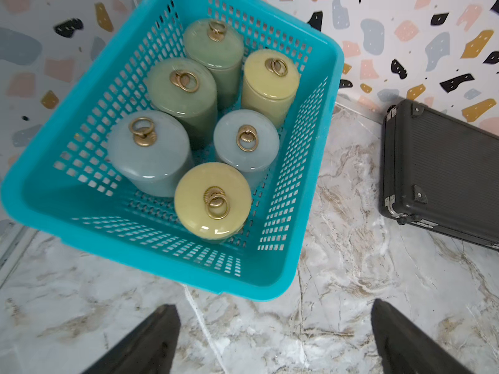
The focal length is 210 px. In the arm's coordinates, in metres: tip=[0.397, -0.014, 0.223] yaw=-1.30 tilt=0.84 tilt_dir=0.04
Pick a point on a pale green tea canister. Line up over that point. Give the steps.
Pale green tea canister: pixel (182, 86)
Going straight down, the gripper lands at: (247, 292)
Gap right in the image ≈ -0.082 m
Gap up in the image ≈ 0.204 m
Image right, in the arm's axes = (cos(yaw), sin(yaw)) = (cos(-1.30), sin(-1.30)) = (0.267, -0.964)
Image up, in the arm's axes = (-sin(yaw), cos(yaw)) = (0.964, 0.267)
Move = gap right × image right + gap up × image up = -0.082 × (0.267, -0.964) + 0.204 × (0.964, 0.267) = (0.175, 0.134) m
Target = tip + move = (0.397, -0.014) + (0.175, 0.134) = (0.572, 0.120) m
Length of the move = √(0.175² + 0.134²) = 0.220 m
Lined up before moving (within 0.02 m)? 0.220 ≥ 0.02, so no
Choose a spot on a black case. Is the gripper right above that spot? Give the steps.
Black case: pixel (456, 183)
Going straight down, the gripper lands at: (247, 292)
Gap right in the image ≈ 0.346 m
Gap up in the image ≈ 0.145 m
Image right, in the arm's axes = (cos(yaw), sin(yaw)) = (cos(-1.30), sin(-1.30)) = (0.267, -0.964)
Image up, in the arm's axes = (-sin(yaw), cos(yaw)) = (0.964, 0.267)
Move = gap right × image right + gap up × image up = 0.346 × (0.267, -0.964) + 0.145 × (0.964, 0.267) = (0.232, -0.295) m
Target = tip + move = (0.397, -0.014) + (0.232, -0.295) = (0.629, -0.309) m
Length of the move = √(0.232² + (-0.295)²) = 0.375 m
Lined up (within 0.02 m)? 0.375 ≥ 0.02, so no
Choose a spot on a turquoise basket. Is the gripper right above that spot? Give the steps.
Turquoise basket: pixel (67, 195)
Going straight down, the gripper lands at: (247, 292)
Gap right in the image ≈ -0.181 m
Gap up in the image ≈ 0.087 m
Image right, in the arm's axes = (cos(yaw), sin(yaw)) = (cos(-1.30), sin(-1.30)) = (0.267, -0.964)
Image up, in the arm's axes = (-sin(yaw), cos(yaw)) = (0.964, 0.267)
Move = gap right × image right + gap up × image up = -0.181 × (0.267, -0.964) + 0.087 × (0.964, 0.267) = (0.036, 0.198) m
Target = tip + move = (0.397, -0.014) + (0.036, 0.198) = (0.433, 0.184) m
Length of the move = √(0.036² + 0.198²) = 0.201 m
Lined up (within 0.02 m)? 0.201 ≥ 0.02, so no
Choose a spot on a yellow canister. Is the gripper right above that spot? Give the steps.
Yellow canister: pixel (271, 74)
Going straight down, the gripper lands at: (247, 292)
Gap right in the image ≈ 0.023 m
Gap up in the image ≈ 0.250 m
Image right, in the arm's axes = (cos(yaw), sin(yaw)) = (cos(-1.30), sin(-1.30)) = (0.267, -0.964)
Image up, in the arm's axes = (-sin(yaw), cos(yaw)) = (0.964, 0.267)
Move = gap right × image right + gap up × image up = 0.023 × (0.267, -0.964) + 0.250 × (0.964, 0.267) = (0.247, 0.045) m
Target = tip + move = (0.397, -0.014) + (0.247, 0.045) = (0.644, 0.031) m
Length of the move = √(0.247² + 0.045²) = 0.251 m
Lined up (within 0.02 m)? 0.251 ≥ 0.02, so no
